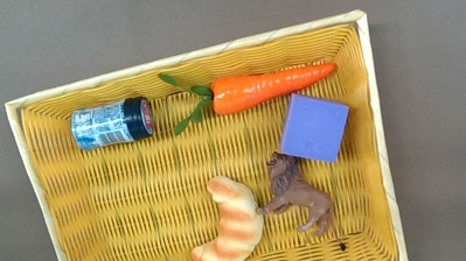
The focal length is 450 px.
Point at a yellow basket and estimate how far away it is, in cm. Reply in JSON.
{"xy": [36, 167], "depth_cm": 49.5}
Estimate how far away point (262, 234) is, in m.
0.556
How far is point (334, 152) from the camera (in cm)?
47.7
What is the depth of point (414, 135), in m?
0.536
